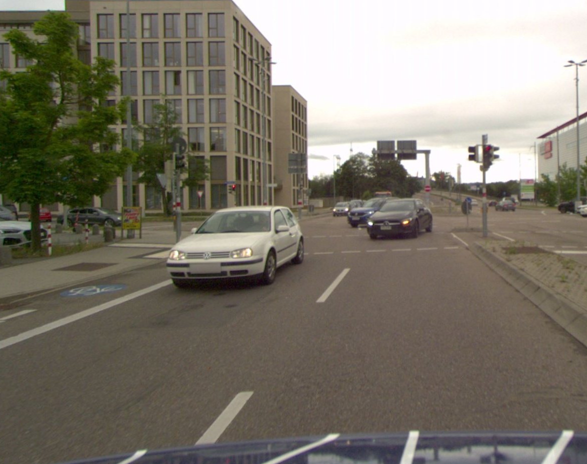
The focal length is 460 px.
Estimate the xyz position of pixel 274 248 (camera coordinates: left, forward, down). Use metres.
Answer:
(0.25, 9.17, 0.30)

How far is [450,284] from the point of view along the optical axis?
25.7ft

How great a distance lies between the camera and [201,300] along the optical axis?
8.56 m

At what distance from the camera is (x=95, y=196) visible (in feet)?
54.4

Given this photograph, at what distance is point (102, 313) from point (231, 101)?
176 ft

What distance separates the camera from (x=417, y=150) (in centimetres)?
4018

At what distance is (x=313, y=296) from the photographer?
8064 mm

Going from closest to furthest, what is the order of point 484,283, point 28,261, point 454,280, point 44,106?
point 484,283 → point 454,280 → point 28,261 → point 44,106

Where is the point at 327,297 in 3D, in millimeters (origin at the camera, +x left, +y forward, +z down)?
(-656, 7832, 1097)

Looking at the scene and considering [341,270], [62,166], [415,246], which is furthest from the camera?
[62,166]

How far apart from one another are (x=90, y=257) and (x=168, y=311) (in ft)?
26.1

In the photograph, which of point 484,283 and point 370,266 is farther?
point 370,266

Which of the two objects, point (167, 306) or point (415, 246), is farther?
point (415, 246)

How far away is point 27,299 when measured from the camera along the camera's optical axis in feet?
32.1

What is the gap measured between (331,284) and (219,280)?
207 cm

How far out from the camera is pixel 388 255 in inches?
492

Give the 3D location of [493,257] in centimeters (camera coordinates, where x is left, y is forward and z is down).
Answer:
(-445, 940, 60)

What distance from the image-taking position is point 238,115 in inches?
2410

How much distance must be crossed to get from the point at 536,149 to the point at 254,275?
76.4 m

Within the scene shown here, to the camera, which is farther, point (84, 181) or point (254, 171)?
point (254, 171)

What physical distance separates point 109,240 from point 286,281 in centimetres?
1099

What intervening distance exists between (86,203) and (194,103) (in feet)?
156

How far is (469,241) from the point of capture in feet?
47.1
